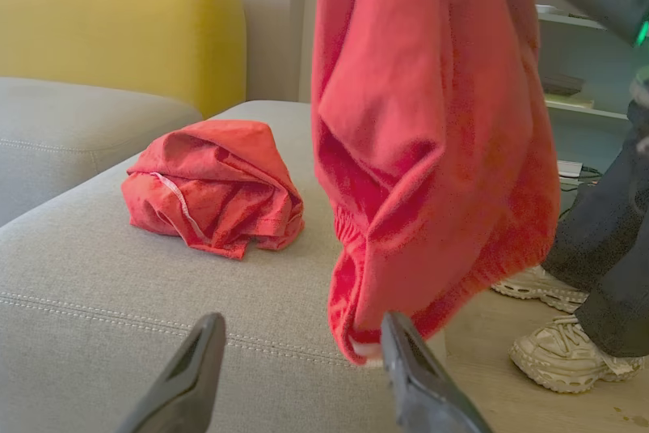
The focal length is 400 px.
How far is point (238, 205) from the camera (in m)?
0.405
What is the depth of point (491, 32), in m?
0.144
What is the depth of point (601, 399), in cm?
78.9
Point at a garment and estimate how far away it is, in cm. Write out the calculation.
Position in the image: (208, 191)
Endpoints: (131, 216), (287, 172)
Size in the image = √((287 − 131)² + (216 − 172)²) = 162 px
True size ≈ 17.3 cm
Distance = focal length × true size ÷ size in the image = 400 × 17.3 ÷ 162 = 42.7 cm
